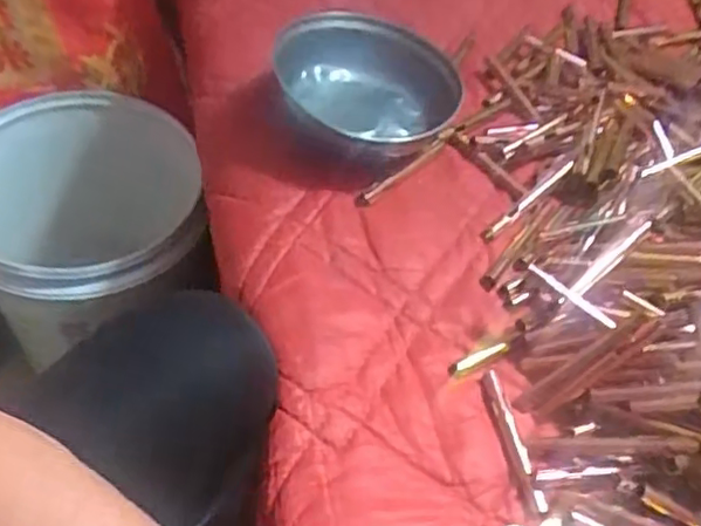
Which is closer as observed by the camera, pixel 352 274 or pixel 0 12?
pixel 352 274

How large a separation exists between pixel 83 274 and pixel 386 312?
0.348 metres

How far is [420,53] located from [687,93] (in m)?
0.221

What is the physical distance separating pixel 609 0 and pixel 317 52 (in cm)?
34.0

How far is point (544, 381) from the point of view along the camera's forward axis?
17.01 inches

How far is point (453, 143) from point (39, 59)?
0.547 metres

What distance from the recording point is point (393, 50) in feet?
1.955

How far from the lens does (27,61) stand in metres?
0.859

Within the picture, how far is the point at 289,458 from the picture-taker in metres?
0.395

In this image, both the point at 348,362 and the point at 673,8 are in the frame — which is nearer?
the point at 348,362

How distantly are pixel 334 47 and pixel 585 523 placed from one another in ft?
1.287

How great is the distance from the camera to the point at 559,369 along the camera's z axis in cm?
42.8

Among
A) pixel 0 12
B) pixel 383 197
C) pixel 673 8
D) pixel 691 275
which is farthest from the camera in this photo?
pixel 0 12

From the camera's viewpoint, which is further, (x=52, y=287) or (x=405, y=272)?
(x=52, y=287)

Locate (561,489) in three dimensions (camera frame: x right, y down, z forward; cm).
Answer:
(11.6, 12.4, 39.4)

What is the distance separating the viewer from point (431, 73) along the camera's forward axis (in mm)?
589

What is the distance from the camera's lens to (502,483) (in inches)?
15.82

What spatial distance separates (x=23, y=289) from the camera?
2.277ft

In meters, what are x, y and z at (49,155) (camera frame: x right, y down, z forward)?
(-0.370, -0.131, 0.901)

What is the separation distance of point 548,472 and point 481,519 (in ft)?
0.151

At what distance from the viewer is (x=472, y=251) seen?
50.5 centimetres

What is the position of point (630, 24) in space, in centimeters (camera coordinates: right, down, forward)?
(25.2, -21.3, 68.4)

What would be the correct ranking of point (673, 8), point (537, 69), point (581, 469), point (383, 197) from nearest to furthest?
point (581, 469) < point (383, 197) < point (537, 69) < point (673, 8)
